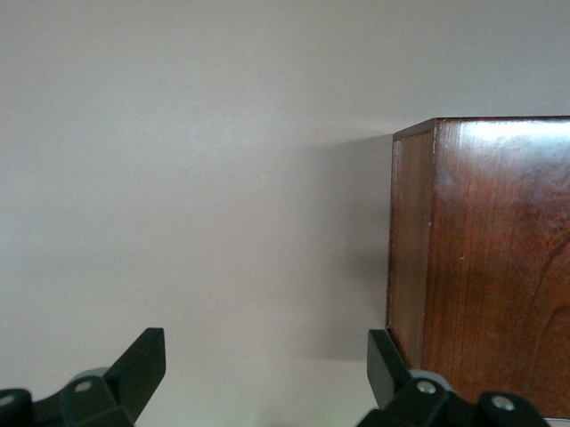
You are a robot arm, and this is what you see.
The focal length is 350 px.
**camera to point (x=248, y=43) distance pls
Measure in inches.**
22.3

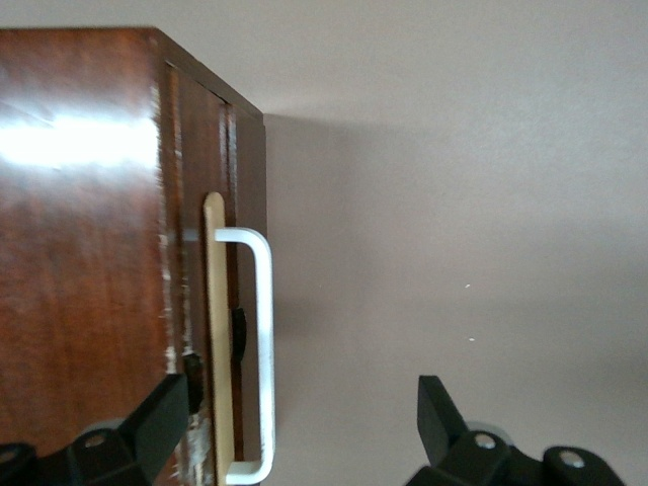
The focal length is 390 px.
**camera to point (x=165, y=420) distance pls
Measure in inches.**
5.1

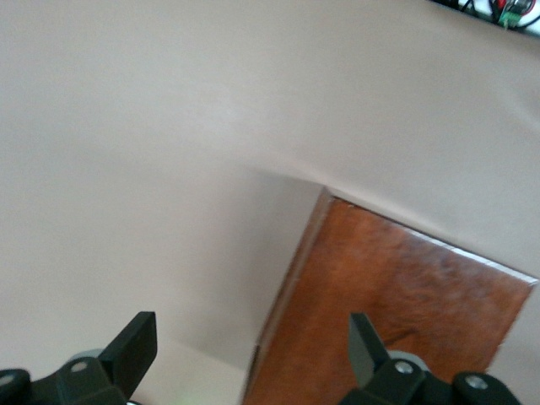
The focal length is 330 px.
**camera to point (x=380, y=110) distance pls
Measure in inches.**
22.6

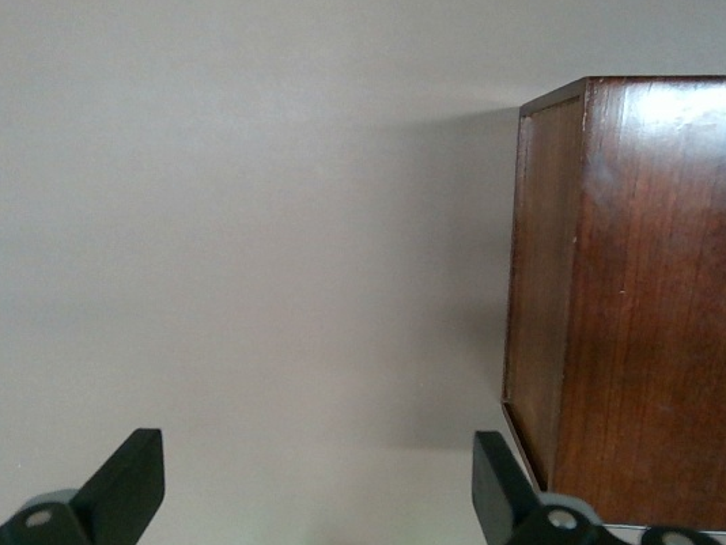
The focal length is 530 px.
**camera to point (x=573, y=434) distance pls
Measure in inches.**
16.2

